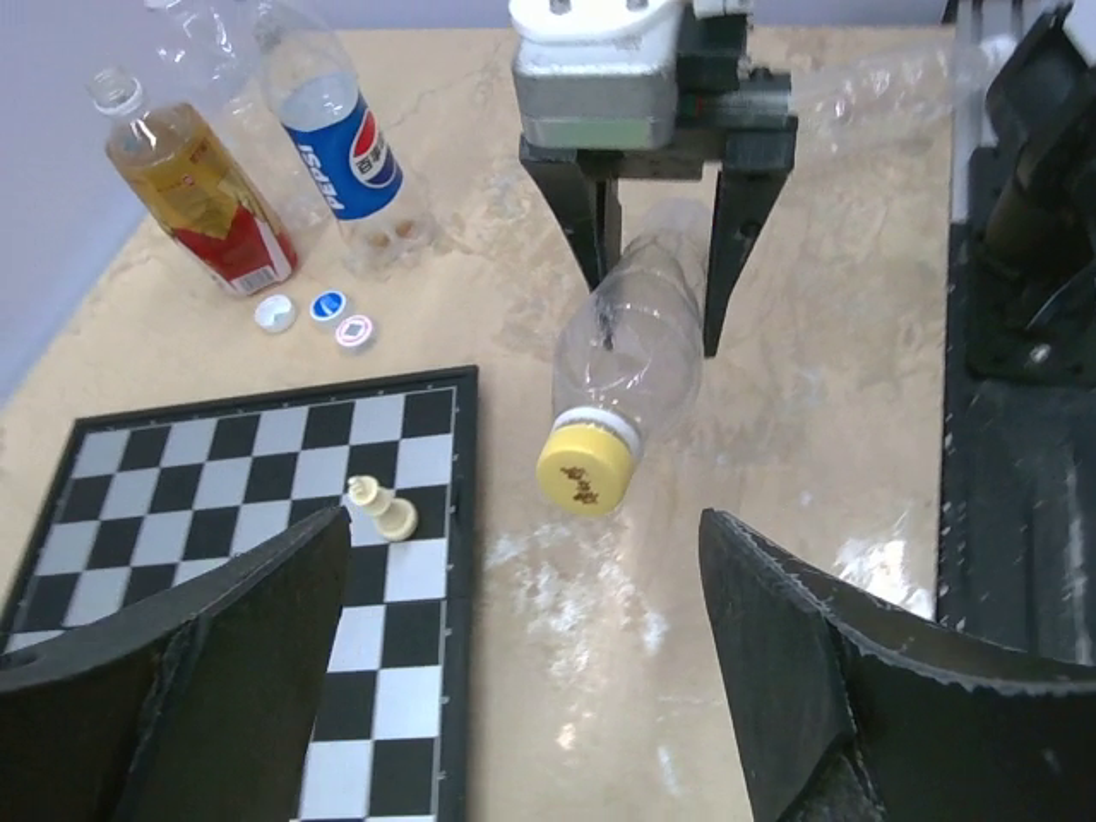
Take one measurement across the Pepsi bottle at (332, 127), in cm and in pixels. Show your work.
Actual span ~ 5.3 cm
Edges: (296, 147), (369, 109)
Span in pixels = sqrt((369 - 296)**2 + (147 - 109)**2) = 82 px
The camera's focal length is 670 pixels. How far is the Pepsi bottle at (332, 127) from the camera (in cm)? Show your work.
Depth = focal length * actual span / span in pixels = 670 * 5.3 / 82 = 43.3 cm
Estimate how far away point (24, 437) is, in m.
0.526
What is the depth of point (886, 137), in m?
0.510
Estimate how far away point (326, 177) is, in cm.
45.0
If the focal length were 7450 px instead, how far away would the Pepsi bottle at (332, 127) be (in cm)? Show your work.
Depth = focal length * actual span / span in pixels = 7450 * 5.3 / 82 = 481.5 cm
